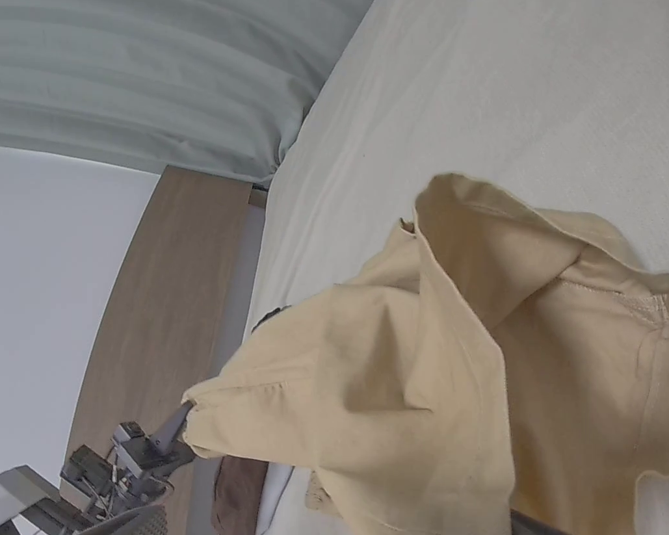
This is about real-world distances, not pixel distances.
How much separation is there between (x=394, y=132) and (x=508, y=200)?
354mm

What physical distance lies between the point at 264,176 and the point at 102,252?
73.4 centimetres

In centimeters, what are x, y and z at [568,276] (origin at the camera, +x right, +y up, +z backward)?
(12.1, 0.0, -15.6)

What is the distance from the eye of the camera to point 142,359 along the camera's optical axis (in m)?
0.938

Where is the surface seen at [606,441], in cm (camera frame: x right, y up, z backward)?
(12.6, -7.1, -11.4)

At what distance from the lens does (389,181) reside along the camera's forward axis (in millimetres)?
425

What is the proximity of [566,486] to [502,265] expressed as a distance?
0.358 feet

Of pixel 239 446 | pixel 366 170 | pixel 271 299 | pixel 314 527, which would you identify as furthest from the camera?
pixel 271 299

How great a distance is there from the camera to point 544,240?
14.2cm

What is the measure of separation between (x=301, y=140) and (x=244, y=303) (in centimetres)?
60.3

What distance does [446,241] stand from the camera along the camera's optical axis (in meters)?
0.132

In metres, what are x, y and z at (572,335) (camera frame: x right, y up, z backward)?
(0.123, -0.029, -0.151)

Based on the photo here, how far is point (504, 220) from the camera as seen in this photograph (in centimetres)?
14.0

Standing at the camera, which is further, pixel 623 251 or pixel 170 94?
pixel 170 94

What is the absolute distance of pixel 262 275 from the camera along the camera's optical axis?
1029 mm

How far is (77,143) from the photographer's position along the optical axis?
119.3 cm

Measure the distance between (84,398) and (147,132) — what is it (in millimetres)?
1053

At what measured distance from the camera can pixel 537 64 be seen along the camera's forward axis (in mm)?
233

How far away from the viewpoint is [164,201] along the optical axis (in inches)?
50.19

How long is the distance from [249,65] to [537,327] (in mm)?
1205

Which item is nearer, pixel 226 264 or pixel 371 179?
pixel 371 179

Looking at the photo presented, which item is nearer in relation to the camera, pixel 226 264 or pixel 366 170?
pixel 366 170

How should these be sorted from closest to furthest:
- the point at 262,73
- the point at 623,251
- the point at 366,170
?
1. the point at 623,251
2. the point at 366,170
3. the point at 262,73
